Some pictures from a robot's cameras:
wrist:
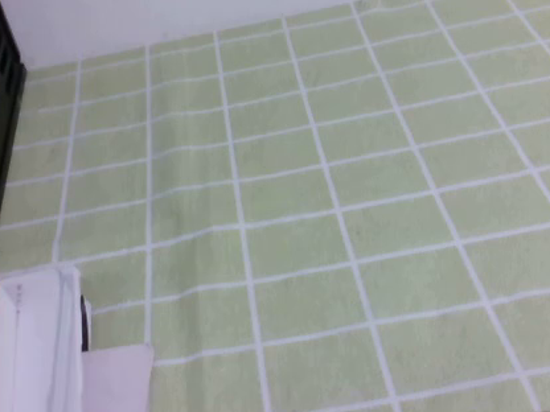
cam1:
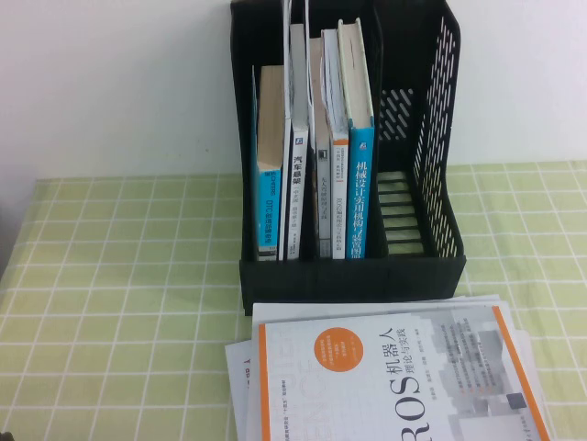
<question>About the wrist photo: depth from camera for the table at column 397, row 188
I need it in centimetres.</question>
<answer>Estimated at 38.4 centimetres.</answer>
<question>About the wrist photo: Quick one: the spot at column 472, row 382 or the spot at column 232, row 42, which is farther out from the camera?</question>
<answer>I'd go with the spot at column 232, row 42.</answer>
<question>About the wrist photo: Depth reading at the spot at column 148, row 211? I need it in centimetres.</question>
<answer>About 39.6 centimetres from the camera.</answer>
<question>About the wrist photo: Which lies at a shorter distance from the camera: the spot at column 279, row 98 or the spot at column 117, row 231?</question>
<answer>The spot at column 117, row 231, it seems.</answer>
